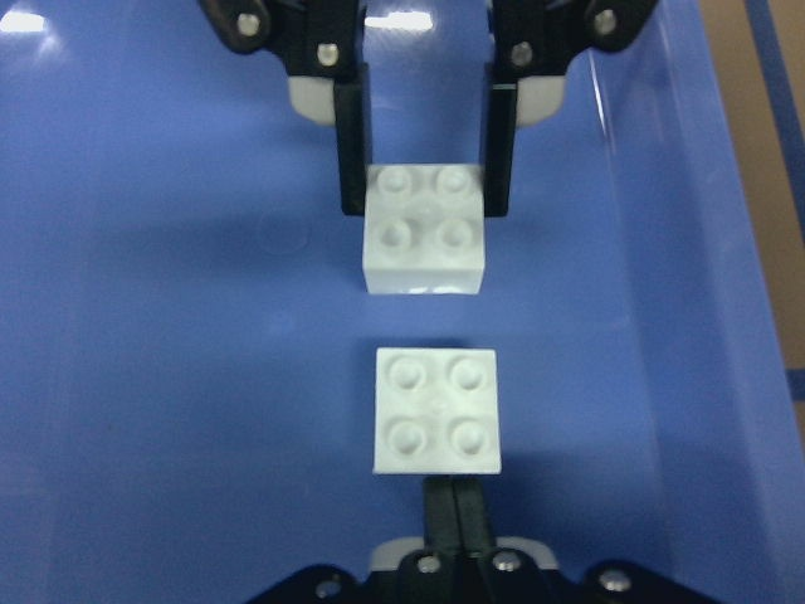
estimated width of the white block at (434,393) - 31 millimeters
